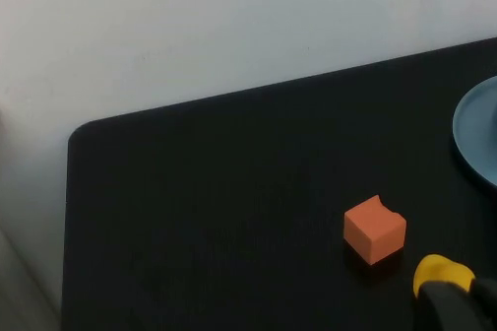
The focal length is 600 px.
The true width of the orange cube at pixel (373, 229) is 2in.
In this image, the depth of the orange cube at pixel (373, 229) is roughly 20in.
